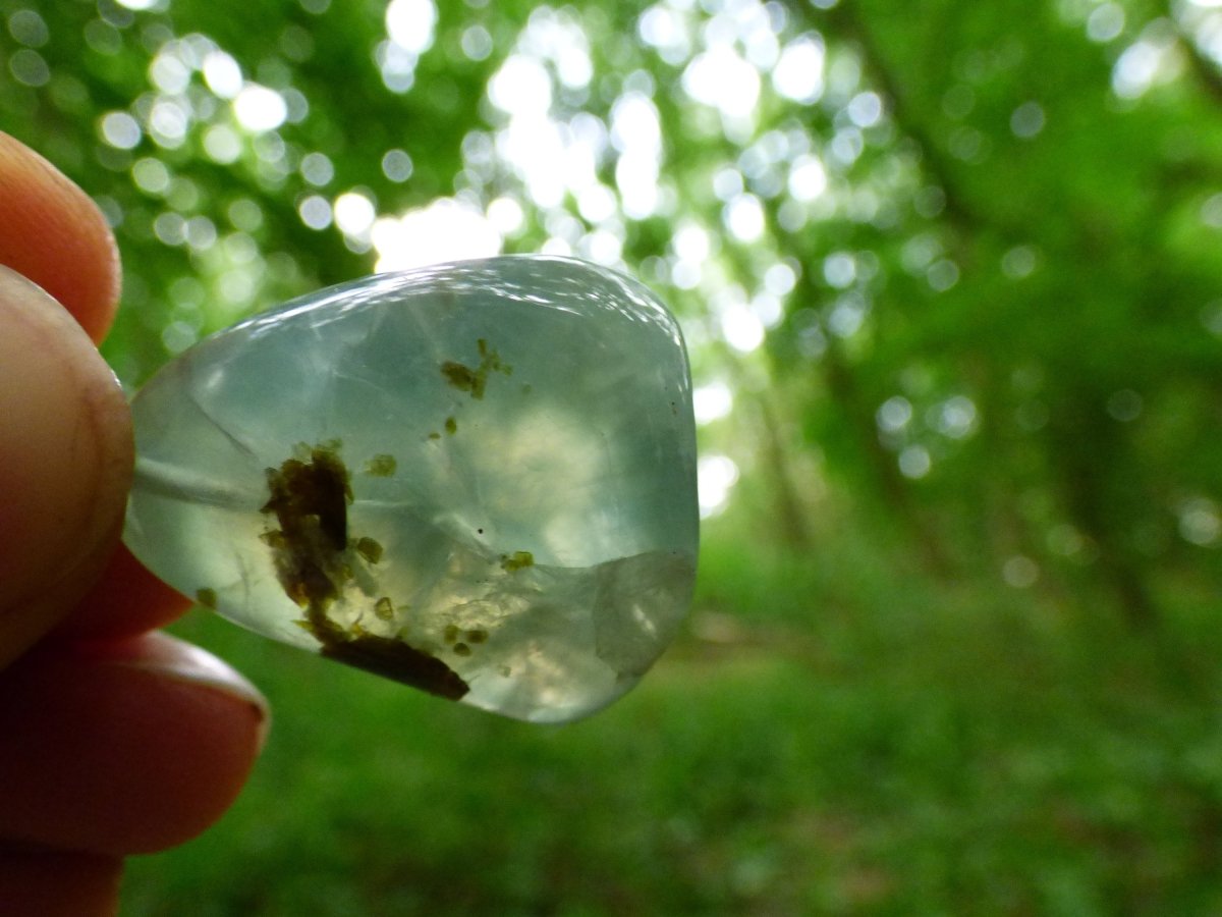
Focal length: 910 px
Let me check the distance from the polished tumbled stone seen at (438, 482) to the green epidote inclusion seen at (332, 570).
0.007 metres
How far does the green epidote inclusion seen at (332, 570) lie from the point of view of this shot?
0.044 metres
Tell me how far into the scene the polished tumbled stone seen at (438, 482) sits, measured from the camera.
0.043 metres
How far into the scene is point (615, 463), counting from the camera?
0.044 metres
depth of point (653, 431)
0.046 metres
the depth at point (32, 565)?
0.040 metres
How far is point (653, 431) located from point (615, 463)?
0.003 metres
Give me the depth of point (530, 294).
0.045 metres
